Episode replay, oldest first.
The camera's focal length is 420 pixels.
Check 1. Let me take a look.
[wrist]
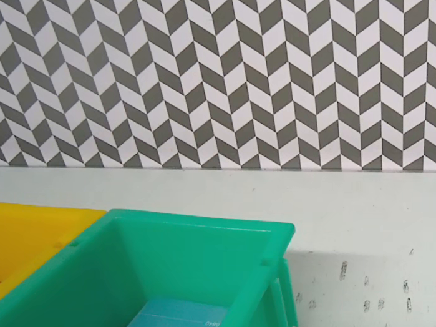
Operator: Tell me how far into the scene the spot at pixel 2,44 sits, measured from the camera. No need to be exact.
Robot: 0.60 meters
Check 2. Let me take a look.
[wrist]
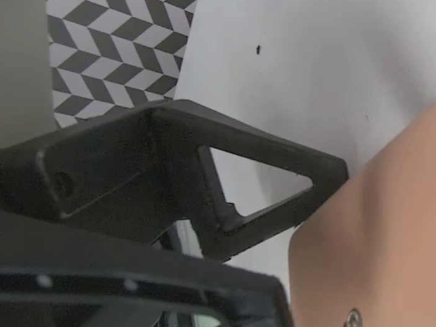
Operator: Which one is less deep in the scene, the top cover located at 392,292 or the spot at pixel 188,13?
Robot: the top cover located at 392,292
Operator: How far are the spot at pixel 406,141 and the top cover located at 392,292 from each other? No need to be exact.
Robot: 0.03 meters
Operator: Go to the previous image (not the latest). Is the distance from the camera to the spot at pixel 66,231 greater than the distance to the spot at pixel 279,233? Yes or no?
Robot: yes
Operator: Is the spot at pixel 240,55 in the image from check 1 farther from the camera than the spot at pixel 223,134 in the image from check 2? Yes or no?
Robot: yes
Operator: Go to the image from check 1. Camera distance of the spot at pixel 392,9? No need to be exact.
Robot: 0.41 meters
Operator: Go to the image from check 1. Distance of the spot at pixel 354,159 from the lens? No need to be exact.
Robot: 0.48 meters
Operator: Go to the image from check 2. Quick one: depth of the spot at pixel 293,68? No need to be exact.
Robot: 0.20 meters
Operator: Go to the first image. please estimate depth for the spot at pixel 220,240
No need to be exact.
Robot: 0.27 meters
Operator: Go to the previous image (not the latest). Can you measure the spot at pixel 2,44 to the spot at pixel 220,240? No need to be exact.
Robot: 0.44 meters
